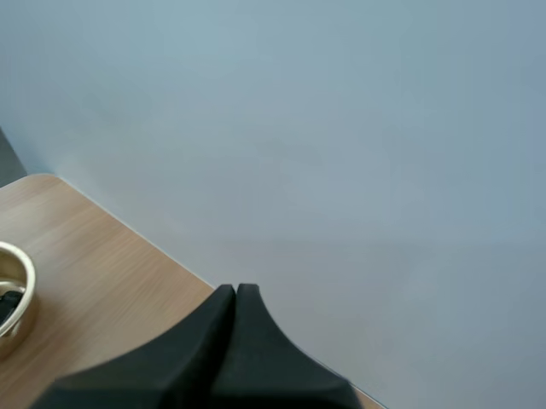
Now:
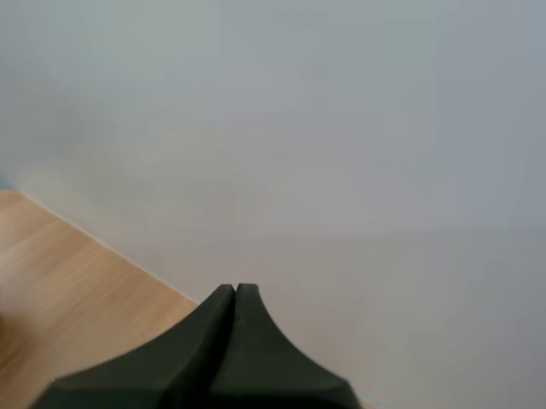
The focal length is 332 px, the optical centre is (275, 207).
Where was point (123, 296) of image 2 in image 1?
[155, 287]
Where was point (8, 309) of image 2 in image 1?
[45, 293]
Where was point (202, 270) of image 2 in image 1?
[238, 266]
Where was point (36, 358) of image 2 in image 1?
[71, 344]
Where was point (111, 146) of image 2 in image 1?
[148, 133]
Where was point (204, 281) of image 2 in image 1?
[239, 277]
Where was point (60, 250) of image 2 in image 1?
[94, 235]
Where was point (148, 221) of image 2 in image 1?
[183, 213]
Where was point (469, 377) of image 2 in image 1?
out of view
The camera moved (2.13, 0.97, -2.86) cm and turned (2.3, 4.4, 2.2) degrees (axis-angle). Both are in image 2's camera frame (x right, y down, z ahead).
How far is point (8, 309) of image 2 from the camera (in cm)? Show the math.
Match in image 1: (45, 293)
Lens distortion: small
Corrected for the turn = (45, 293) rotated by (-2.3, -4.4, -2.2) degrees = (6, 323)
Disparity in y = 323 - 309 = 14 px
Pixels from centre = 323 - 207 = 116 px
Depth = (focal length * move down - pixels from centre * move ahead) / disparity = (332 * 0.97 - 116 * (-2.86)) / 14 = (322.04 - (-331.76)) / 14 = 653.8 / 14 = 46.7 cm
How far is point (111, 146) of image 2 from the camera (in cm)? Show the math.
Match in image 1: (148, 133)
Lens distortion: small
Corrected for the turn = (148, 133) rotated by (-2.3, -4.4, -2.2) degrees = (116, 150)
Disparity in x = 116 - 111 = 5 px, too small to triangulate
Depth: about 37.0 cm
